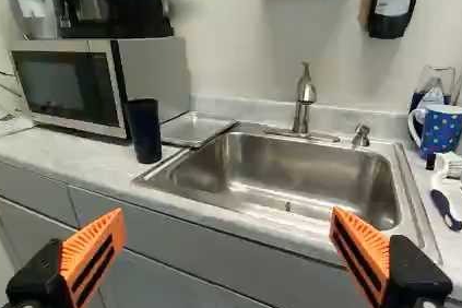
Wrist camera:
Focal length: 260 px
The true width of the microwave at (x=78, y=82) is 27.6 cm.
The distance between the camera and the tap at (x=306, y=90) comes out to 63.7 cm.
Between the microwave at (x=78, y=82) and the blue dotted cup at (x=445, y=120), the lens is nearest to the blue dotted cup.
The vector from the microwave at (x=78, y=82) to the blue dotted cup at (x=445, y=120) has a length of 98.9 cm.
